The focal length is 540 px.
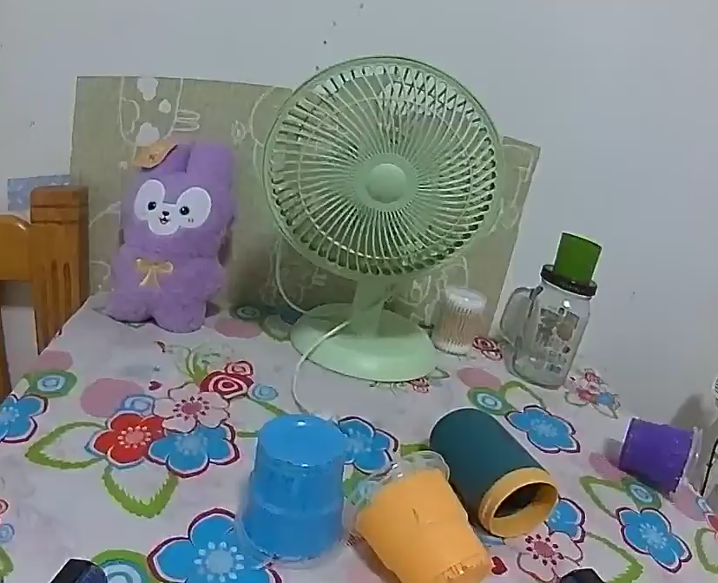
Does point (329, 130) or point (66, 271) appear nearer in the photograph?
point (329, 130)

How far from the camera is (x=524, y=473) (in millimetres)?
354

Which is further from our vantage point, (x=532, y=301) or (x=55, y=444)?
(x=532, y=301)

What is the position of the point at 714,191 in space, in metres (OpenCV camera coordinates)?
(0.573, -0.197, 0.725)

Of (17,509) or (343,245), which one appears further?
(343,245)

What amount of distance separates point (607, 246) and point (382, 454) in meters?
0.51

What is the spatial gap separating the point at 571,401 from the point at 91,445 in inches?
21.30

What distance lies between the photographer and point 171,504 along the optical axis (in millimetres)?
332

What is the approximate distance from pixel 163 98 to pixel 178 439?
426mm

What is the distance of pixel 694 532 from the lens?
0.41m

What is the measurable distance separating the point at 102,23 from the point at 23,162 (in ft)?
0.68

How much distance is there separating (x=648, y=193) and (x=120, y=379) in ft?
2.46

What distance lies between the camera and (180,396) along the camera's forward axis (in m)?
0.46

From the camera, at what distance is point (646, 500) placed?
0.45 m

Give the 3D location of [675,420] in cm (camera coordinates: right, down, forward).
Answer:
(61.5, 21.3, 87.8)

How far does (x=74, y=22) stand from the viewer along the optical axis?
546mm

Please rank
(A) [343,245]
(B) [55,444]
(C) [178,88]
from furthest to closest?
(C) [178,88]
(A) [343,245]
(B) [55,444]

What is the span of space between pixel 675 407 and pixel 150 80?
1.00 metres

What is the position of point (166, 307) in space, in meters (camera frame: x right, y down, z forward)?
(-0.216, 0.013, 0.577)

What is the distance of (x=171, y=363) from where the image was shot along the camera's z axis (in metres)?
0.52

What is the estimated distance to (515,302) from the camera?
26.57 inches

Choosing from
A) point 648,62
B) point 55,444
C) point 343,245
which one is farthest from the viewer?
point 648,62

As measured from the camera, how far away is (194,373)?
20.08 inches
